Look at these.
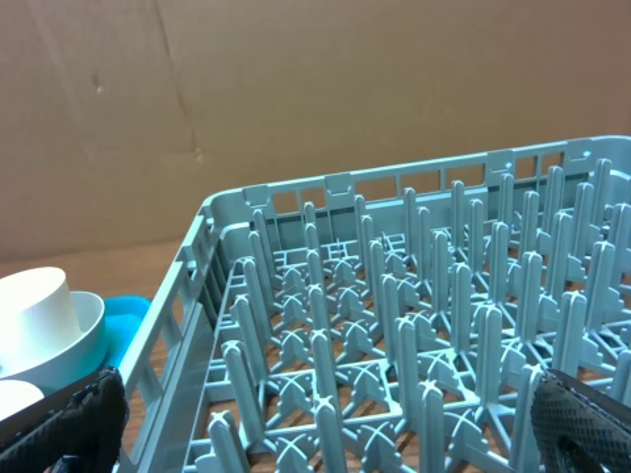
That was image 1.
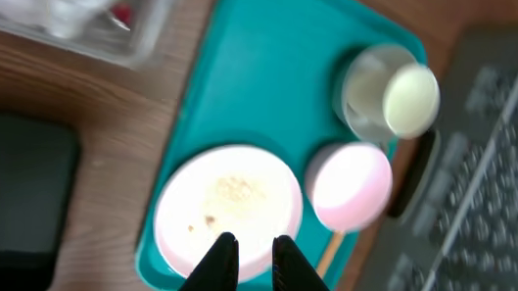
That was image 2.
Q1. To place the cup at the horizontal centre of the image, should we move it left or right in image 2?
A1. left

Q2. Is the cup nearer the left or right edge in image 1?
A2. left

